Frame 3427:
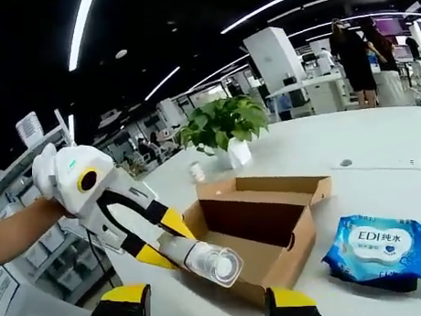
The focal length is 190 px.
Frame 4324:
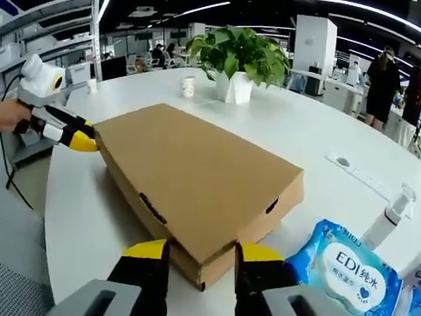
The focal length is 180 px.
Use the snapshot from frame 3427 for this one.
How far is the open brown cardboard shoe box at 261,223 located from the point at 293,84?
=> 4110 mm.
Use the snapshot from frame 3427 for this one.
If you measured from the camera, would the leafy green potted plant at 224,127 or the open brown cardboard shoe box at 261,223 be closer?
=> The open brown cardboard shoe box.
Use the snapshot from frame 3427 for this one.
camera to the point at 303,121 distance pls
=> 1007 mm.
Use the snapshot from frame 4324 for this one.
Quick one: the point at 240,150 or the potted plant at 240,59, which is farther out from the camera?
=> The potted plant at 240,59.
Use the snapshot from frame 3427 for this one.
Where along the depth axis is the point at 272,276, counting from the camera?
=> 193 mm.
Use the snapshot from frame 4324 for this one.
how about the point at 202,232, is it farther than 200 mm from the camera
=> Nope.
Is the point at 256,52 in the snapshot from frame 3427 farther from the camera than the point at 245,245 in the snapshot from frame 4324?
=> Yep.
